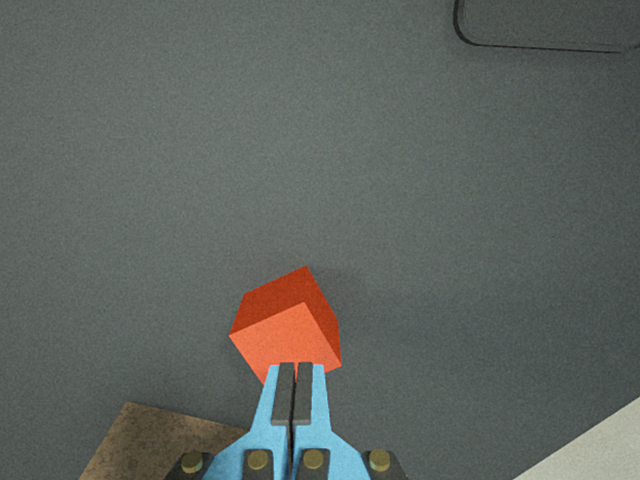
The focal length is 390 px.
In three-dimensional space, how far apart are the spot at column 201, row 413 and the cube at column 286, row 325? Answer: Close to 0.093 m.
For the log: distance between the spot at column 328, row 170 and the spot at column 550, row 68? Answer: Straight line: 0.088 m.
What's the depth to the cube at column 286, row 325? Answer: Roughly 0.143 m.
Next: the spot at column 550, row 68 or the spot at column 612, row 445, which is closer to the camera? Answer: The spot at column 550, row 68 is nearer the lens.
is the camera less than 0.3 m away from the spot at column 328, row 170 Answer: yes
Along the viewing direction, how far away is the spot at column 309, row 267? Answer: 0.169 m.
